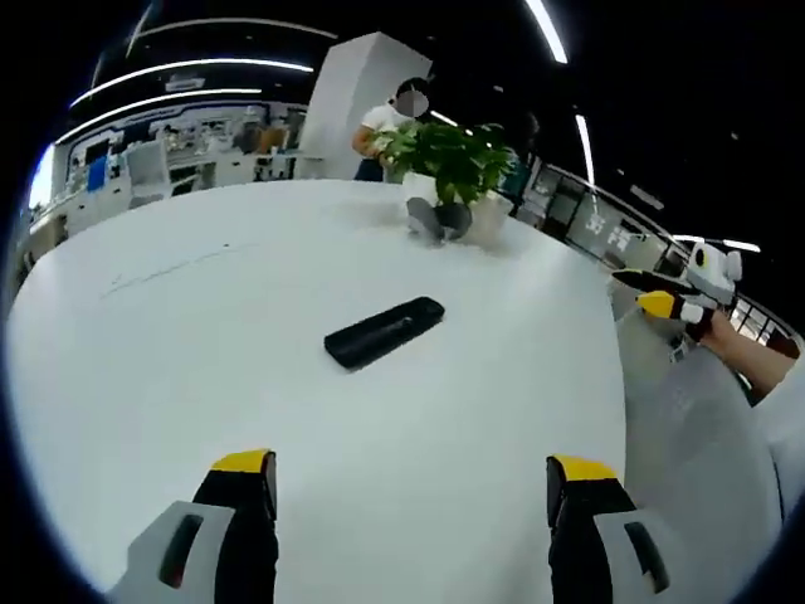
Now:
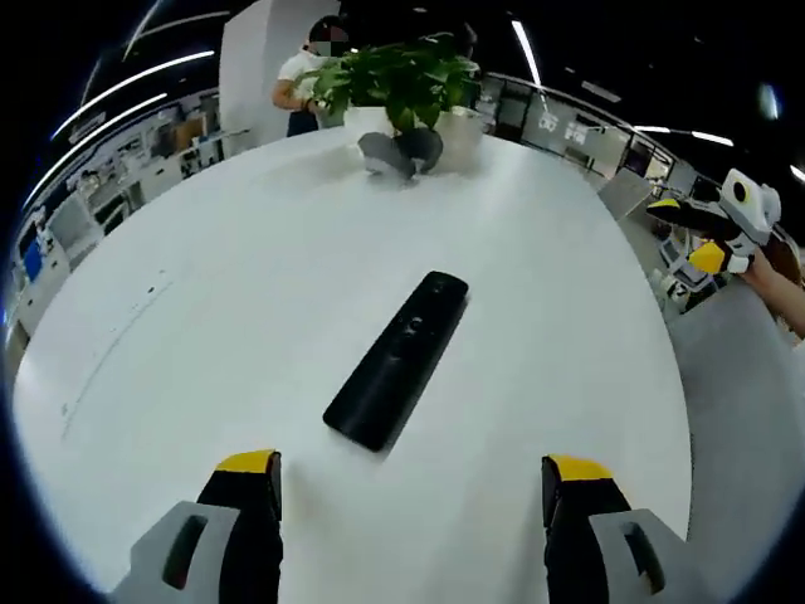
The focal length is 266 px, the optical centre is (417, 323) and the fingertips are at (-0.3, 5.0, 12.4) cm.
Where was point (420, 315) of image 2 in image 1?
[411, 317]
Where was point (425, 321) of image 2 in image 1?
[411, 320]
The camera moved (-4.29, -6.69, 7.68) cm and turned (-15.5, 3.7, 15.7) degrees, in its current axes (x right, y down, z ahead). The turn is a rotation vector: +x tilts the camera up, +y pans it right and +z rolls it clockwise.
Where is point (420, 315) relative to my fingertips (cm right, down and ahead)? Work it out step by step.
Match in image 1: (411, 317)
Lens distortion: small
Without the rotation = (411, 317) rotated by (15.5, -3.7, -15.7) degrees = (382, 248)
Disparity in y = 248 - 315 = -67 px
Pixels from centre = 248 - 323 = -75 px
Depth = (focal length × move down - pixels from centre × move ahead) / disparity = (266 × (-6.69) - (-75) × 7.68) / (-67) = (-1779.54 - (-576)) / (-67) = -1203.54 / (-67) = 18.0 cm
Right of the camera = (x - centre x) × depth / focal length = (420 - 417) × 18.0 / 266 = 0.2 cm
Down from the camera = (y - centre y) × depth / focal length = (315 - 323) × 18.0 / 266 = -0.5 cm
From the fingertips = (right, down, depth) - fingertips = (0.2, -0.5, 18.0) - (-0.3, 5.0, 12.4) = (0.5, -5.5, 5.6) cm
Would the fingertips close on that exact spot? no
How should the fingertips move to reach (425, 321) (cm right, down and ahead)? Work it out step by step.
Match in image 1: (411, 320)
Lens distortion: small
Without the rotation = (411, 320) rotated by (15.5, -3.7, -15.7) degrees = (383, 251)
Disparity in y = 251 - 321 = -70 px
Pixels from centre = 251 - 323 = -72 px
Depth = (focal length × move down - pixels from centre × move ahead) / disparity = (266 × (-6.69) - (-72) × 7.68) / (-70) = (-1779.54 - (-552.96)) / (-70) = -1226.58 / (-70) = 17.5 cm
Right of the camera = (x - centre x) × depth / focal length = (425 - 417) × 17.5 / 266 = 0.5 cm
Down from the camera = (y - centre y) × depth / focal length = (321 - 323) × 17.5 / 266 = -0.1 cm
From the fingertips = (right, down, depth) - fingertips = (0.5, -0.1, 17.5) - (-0.3, 5.0, 12.4) = (0.8, -5.1, 5.1) cm
Would the fingertips close on that exact spot? no
